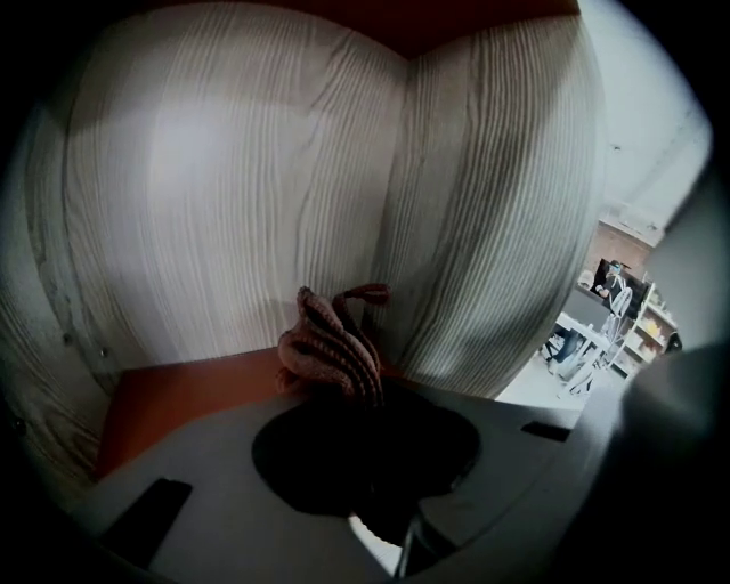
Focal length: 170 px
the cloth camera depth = 9cm
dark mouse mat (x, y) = no dark mouse mat visible
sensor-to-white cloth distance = white cloth not found
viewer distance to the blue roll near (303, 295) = not found
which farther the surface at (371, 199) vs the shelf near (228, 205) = the surface at (371, 199)
